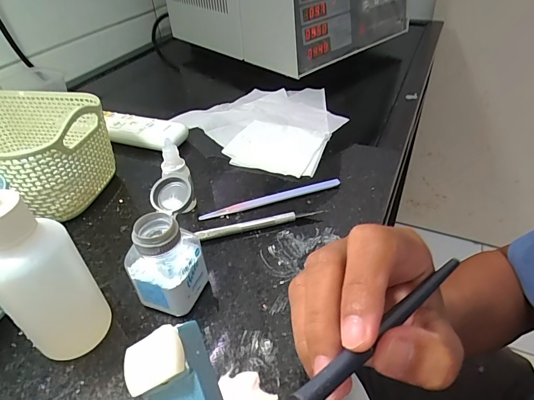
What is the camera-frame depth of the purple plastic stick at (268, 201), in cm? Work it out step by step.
Edge pixels: (197, 218), (340, 181)
True span across the view ≈ 14.2 cm
Span in pixels = √((340 - 197)² + (218 - 181)²) = 148 px
Focal length ≈ 360 px
Depth = focal length × true span / span in pixels = 360 × 14.2 / 148 = 34.5 cm
